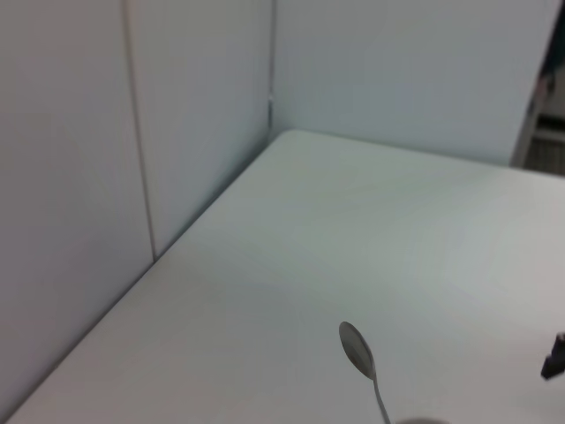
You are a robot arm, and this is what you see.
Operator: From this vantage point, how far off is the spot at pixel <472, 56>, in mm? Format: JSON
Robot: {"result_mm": 758}
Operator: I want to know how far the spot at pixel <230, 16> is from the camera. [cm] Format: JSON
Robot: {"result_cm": 67.2}
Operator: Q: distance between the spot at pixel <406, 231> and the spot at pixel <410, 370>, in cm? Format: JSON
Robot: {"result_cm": 20.8}
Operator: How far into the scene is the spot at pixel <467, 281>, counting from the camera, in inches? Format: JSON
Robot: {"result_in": 23.1}
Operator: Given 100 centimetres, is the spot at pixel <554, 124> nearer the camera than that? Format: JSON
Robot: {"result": false}
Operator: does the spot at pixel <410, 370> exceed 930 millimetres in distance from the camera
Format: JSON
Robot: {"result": false}
